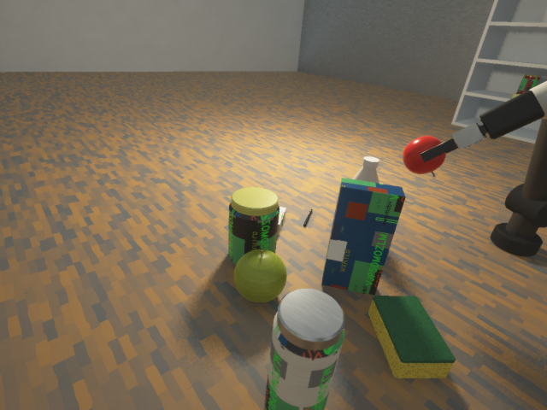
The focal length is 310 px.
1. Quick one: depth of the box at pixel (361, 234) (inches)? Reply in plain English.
The distance between the lens and the box at pixel (361, 234) is 18.4 in.
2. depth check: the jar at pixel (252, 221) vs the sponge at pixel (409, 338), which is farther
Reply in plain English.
Seen from the camera, of the jar at pixel (252, 221) and the sponge at pixel (409, 338) the further one is the jar.
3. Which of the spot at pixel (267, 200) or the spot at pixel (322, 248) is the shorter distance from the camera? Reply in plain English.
In the comparison between the spot at pixel (267, 200) and the spot at pixel (322, 248), the closer to the camera is the spot at pixel (267, 200).
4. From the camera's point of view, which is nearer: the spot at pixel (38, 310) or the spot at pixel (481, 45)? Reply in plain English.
Checking the spot at pixel (38, 310) against the spot at pixel (481, 45), the one with less depth is the spot at pixel (38, 310).
